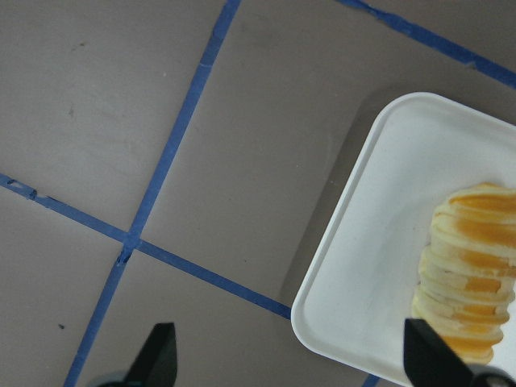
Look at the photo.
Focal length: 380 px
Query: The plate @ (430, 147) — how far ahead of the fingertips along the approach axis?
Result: Roughly 130 millimeters.
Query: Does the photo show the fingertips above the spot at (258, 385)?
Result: Yes.
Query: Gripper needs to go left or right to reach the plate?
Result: Right.
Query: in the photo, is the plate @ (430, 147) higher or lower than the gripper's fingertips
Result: Higher.
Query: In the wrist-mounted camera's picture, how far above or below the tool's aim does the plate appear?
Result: Up by 79 millimeters.
